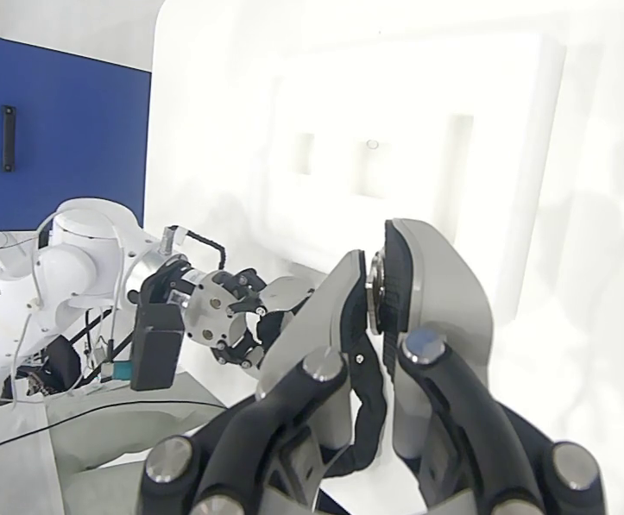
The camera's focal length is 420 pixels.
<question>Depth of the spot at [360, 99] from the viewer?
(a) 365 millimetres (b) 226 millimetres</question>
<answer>a</answer>
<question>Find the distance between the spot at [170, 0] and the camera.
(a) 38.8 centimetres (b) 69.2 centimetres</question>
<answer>b</answer>
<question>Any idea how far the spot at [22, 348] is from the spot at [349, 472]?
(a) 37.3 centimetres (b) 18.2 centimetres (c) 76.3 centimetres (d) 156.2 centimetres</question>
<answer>a</answer>
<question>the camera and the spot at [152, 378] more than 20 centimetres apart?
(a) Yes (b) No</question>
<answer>a</answer>
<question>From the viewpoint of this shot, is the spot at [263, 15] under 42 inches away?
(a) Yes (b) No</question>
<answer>a</answer>
